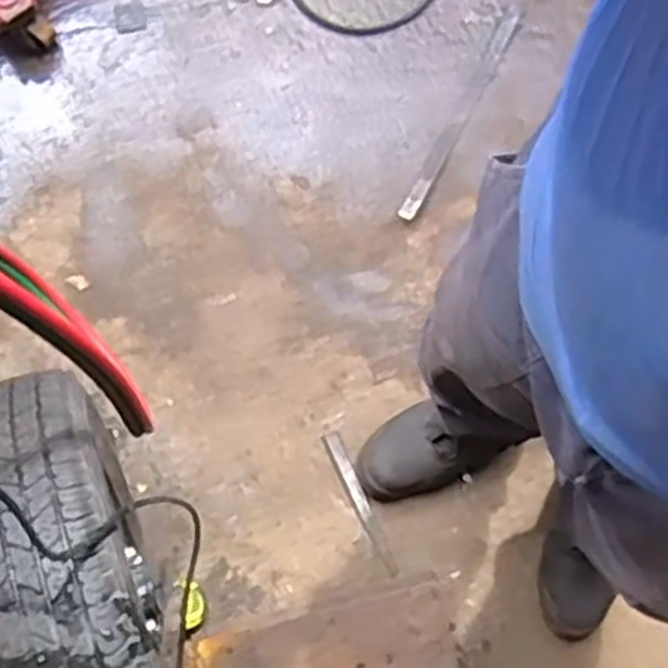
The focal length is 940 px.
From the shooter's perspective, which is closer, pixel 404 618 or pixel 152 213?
pixel 404 618

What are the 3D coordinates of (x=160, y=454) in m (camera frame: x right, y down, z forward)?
(-0.265, 0.183, 1.420)

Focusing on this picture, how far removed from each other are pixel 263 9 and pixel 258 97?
171 millimetres

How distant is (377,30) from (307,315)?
0.534m

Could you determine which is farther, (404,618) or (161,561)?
(161,561)

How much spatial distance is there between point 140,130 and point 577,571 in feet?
3.213

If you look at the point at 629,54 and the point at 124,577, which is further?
the point at 124,577

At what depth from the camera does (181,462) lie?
141.7 centimetres

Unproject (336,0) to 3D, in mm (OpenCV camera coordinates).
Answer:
(3, -586, 1669)

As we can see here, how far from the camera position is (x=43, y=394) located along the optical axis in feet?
3.056

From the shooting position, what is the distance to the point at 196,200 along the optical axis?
5.049 feet

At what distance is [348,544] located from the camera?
139.9cm

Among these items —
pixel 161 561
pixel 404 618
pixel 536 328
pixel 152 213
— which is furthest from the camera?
pixel 152 213

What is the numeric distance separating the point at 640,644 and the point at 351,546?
43.9 cm

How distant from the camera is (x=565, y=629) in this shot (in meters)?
1.327

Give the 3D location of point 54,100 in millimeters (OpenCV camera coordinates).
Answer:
(-472, -392, 1573)

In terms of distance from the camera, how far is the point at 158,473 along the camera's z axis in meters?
1.417

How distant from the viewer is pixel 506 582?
1.389m

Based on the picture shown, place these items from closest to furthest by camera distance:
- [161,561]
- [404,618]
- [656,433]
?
[656,433]
[404,618]
[161,561]

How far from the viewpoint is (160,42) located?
5.335 ft

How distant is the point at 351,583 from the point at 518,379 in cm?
79.4

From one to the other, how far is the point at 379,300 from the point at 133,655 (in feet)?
2.700

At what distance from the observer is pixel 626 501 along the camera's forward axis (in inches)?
24.75
